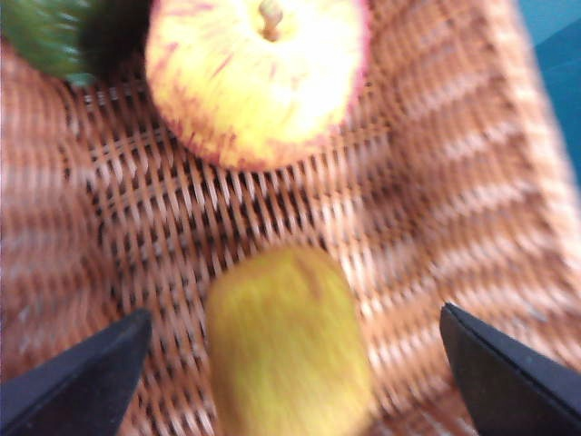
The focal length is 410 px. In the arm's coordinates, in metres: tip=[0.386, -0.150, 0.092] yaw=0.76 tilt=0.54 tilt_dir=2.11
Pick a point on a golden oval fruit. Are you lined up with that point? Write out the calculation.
Golden oval fruit: at (286, 349)
Where the gripper would land: (300, 317)
Gap right in the image ~ -0.005 m
Gap up in the image ~ -0.009 m
Image right, in the arm's axes = (cos(yaw), sin(yaw)) = (cos(0.76), sin(0.76)) = (0.725, 0.689)
Image up, in the arm's axes = (-sin(yaw), cos(yaw)) = (-0.689, 0.725)
Move = gap right * image right + gap up * image up = -0.005 * (0.725, 0.689) + (-0.009) * (-0.689, 0.725) = (0.003, -0.010) m
Target = tip + move = (0.386, -0.150) + (0.003, -0.010) = (0.389, -0.160) m
Distance to move = sqrt(0.003**2 + (-0.010)**2) = 0.010 m
Lined up (within 0.02 m)? 0.010 < 0.02, so yes
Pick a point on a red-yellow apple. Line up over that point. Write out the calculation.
Red-yellow apple: at (259, 76)
Where the gripper would land: (300, 317)
Gap right in the image ~ -0.014 m
Gap up in the image ~ 0.065 m
Image right, in the arm's axes = (cos(yaw), sin(yaw)) = (cos(0.76), sin(0.76)) = (0.725, 0.689)
Image up, in the arm's axes = (-sin(yaw), cos(yaw)) = (-0.689, 0.725)
Move = gap right * image right + gap up * image up = -0.014 * (0.725, 0.689) + 0.065 * (-0.689, 0.725) = (-0.055, 0.037) m
Target = tip + move = (0.386, -0.150) + (-0.055, 0.037) = (0.331, -0.113) m
Distance to move = sqrt((-0.055)**2 + 0.037**2) = 0.066 m
Lined up before the move (within 0.02 m)? 0.066 >= 0.02, so no
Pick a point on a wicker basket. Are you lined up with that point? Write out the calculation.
Wicker basket: at (436, 182)
Where the gripper would land: (300, 317)
Gap right in the image ~ 0.062 m
Gap up in the image ~ 0.052 m
Image right, in the arm's axes = (cos(yaw), sin(yaw)) = (cos(0.76), sin(0.76)) = (0.725, 0.689)
Image up, in the arm's axes = (-sin(yaw), cos(yaw)) = (-0.689, 0.725)
Move = gap right * image right + gap up * image up = 0.062 * (0.725, 0.689) + 0.052 * (-0.689, 0.725) = (0.009, 0.080) m
Target = tip + move = (0.386, -0.150) + (0.009, 0.080) = (0.395, -0.070) m
Distance to move = sqrt(0.009**2 + 0.080**2) = 0.081 m
Lined up (within 0.02 m)? 0.081 >= 0.02, so no
